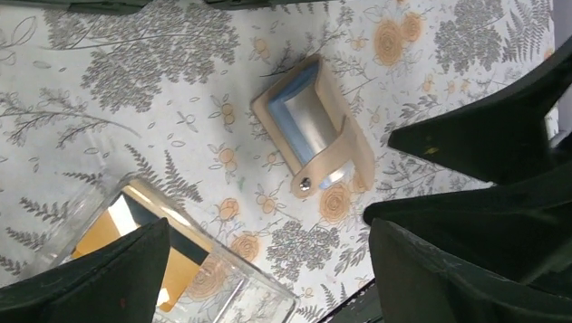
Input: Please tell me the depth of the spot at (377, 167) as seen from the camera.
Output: roughly 416 mm
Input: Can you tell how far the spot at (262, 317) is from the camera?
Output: roughly 348 mm
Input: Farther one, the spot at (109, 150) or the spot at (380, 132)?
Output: the spot at (380, 132)
